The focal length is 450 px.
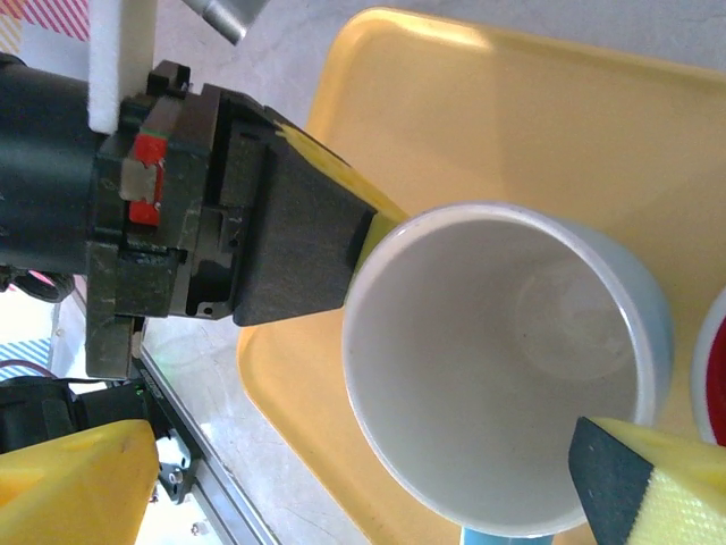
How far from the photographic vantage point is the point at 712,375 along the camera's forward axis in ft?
0.33

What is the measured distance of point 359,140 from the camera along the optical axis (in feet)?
0.87

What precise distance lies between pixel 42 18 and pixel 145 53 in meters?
0.53

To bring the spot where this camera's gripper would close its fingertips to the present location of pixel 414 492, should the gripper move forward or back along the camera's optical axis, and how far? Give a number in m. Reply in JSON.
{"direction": "forward", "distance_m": 0.028}

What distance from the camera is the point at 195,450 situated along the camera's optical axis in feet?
1.32

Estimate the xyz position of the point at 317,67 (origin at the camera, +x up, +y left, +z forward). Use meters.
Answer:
(0.136, 0.027, 0.293)

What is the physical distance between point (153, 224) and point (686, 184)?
18.1cm

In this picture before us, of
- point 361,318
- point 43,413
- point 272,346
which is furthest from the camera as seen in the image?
point 43,413

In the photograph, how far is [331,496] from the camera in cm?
27.8

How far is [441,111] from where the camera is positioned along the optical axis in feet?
0.75

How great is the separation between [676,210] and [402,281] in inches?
4.47

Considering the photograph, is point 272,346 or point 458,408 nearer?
point 458,408

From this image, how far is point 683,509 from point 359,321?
0.09 m

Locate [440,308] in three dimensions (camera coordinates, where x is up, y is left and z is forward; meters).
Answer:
(-0.012, -0.029, 0.156)

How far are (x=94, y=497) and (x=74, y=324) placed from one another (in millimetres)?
648

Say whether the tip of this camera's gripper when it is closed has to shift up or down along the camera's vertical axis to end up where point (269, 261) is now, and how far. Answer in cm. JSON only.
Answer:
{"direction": "up", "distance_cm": 3.9}

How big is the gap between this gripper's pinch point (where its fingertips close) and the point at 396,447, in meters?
0.04

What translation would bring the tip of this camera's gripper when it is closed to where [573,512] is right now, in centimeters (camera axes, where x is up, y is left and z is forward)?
(-1.9, -4.8, 0.8)

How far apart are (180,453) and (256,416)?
0.12 meters

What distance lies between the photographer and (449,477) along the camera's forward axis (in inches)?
4.91

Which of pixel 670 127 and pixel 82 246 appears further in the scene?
pixel 670 127

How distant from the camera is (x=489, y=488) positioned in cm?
12.1

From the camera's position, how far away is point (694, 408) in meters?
0.10

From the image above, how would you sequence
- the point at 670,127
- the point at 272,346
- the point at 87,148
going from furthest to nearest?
1. the point at 272,346
2. the point at 670,127
3. the point at 87,148

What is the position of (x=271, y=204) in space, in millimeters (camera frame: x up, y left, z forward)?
(19, 24, 125)

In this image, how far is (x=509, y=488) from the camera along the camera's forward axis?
0.394 ft

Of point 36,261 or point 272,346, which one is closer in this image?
point 36,261
